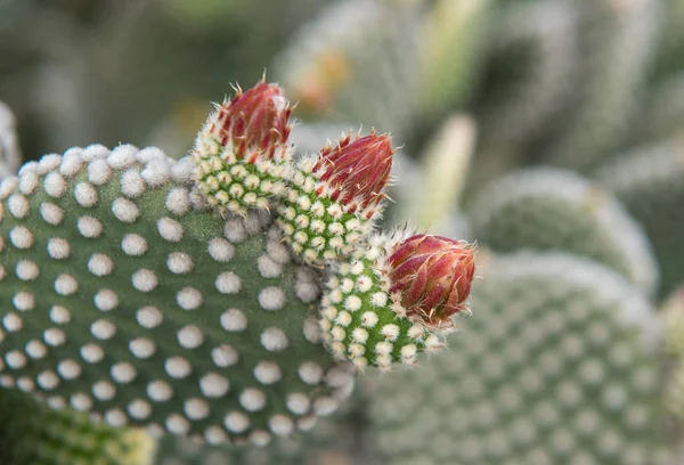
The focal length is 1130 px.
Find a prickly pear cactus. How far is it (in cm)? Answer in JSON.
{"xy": [561, 220], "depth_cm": 43.5}
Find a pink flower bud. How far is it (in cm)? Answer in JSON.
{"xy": [432, 276], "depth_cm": 22.3}
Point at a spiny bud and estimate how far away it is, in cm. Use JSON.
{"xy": [244, 151], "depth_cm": 22.7}
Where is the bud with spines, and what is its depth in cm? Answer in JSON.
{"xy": [396, 299], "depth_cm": 22.9}
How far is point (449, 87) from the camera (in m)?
0.501
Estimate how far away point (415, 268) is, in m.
0.226
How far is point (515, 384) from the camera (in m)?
0.367
